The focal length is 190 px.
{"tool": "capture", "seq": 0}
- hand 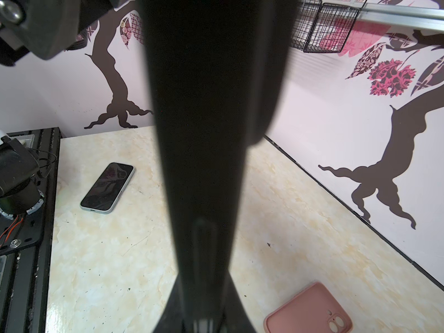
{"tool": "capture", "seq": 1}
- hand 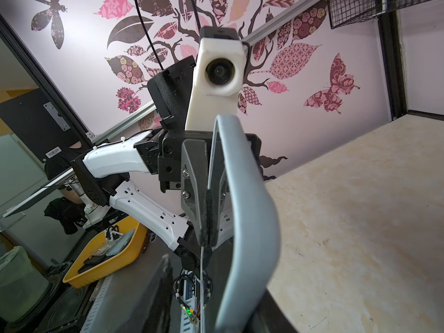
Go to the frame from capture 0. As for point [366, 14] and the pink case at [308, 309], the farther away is point [366, 14].
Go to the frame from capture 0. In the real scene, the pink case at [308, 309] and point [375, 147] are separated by 42 cm, point to point.
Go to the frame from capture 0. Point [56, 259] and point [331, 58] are 81 cm apart.
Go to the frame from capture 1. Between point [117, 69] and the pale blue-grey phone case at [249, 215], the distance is 71 cm.
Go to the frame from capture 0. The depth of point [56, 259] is 32 cm.
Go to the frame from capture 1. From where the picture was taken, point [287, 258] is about 47 cm away.
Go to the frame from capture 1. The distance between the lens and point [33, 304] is 97 cm.
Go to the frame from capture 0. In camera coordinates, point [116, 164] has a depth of 50 cm.
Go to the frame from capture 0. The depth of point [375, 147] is 54 cm.
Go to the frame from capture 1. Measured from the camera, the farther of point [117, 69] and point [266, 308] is point [117, 69].
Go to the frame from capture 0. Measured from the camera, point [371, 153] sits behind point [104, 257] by 21 cm.
